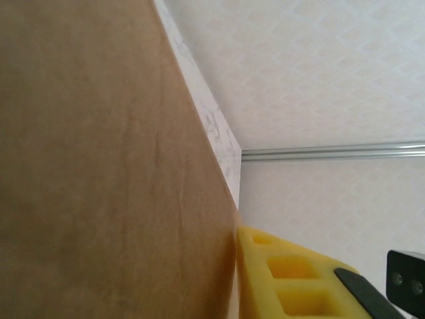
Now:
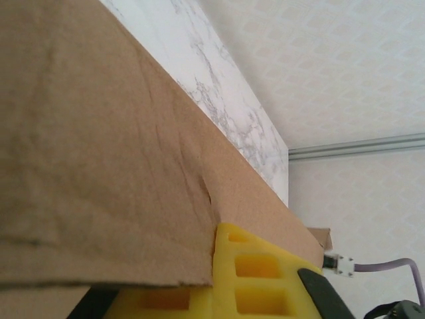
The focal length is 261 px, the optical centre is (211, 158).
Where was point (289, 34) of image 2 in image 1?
[254, 38]
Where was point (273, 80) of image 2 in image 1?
[233, 82]
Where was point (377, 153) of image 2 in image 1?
[323, 160]
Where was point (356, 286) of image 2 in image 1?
hidden
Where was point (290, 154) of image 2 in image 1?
[242, 155]
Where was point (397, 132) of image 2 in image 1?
[342, 142]
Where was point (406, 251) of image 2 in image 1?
[341, 253]
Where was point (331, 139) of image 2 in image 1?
[283, 143]
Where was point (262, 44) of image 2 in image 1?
[225, 44]
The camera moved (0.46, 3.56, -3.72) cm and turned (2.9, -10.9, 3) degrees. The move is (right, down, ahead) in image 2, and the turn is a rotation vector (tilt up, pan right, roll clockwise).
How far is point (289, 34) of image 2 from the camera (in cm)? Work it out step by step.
Same point in image 1: (254, 38)
Lens distortion: small
Corrected for the turn = (254, 38) rotated by (-2.9, 10.9, -3) degrees = (299, 45)
Parallax in y = 45 - 34 = 11 px
Pixels from centre = 45 - 158 = -113 px
Depth = (focal length · move down - pixels from centre · move ahead) / parallax = (261 · 3.56 - (-113) · (-3.72)) / 11 = (929.16 - 420.36) / 11 = 508.8 / 11 = 46.3 cm
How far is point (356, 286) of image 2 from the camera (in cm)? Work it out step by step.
Same point in image 1: hidden, so can't triangulate
Estimated depth ≈ 65.0 cm
